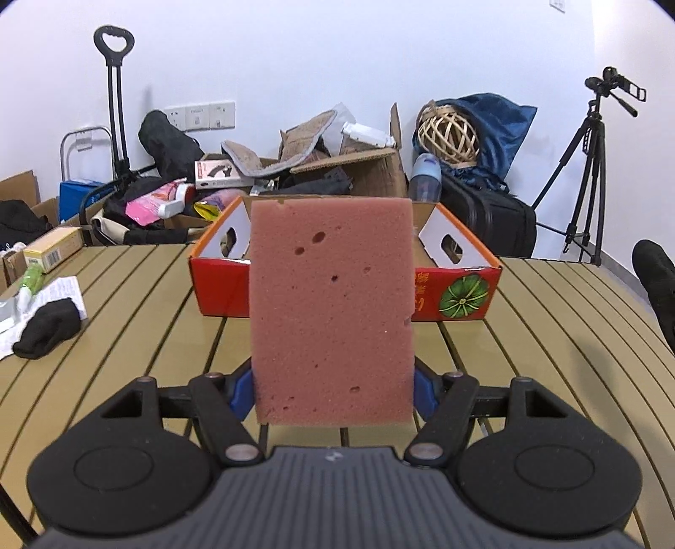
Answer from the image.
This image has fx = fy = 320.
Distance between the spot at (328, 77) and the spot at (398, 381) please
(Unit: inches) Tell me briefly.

40.1 inches

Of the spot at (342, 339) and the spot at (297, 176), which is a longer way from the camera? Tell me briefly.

The spot at (297, 176), I'd say.

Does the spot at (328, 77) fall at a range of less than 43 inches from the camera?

Yep.

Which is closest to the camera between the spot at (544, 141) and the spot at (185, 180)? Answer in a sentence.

The spot at (185, 180) is in front.

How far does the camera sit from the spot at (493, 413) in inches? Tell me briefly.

Close to 3.4 inches.

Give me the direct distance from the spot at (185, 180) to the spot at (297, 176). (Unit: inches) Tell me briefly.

Looks like 14.1 inches.

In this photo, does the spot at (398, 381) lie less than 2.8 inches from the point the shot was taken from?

Nope.

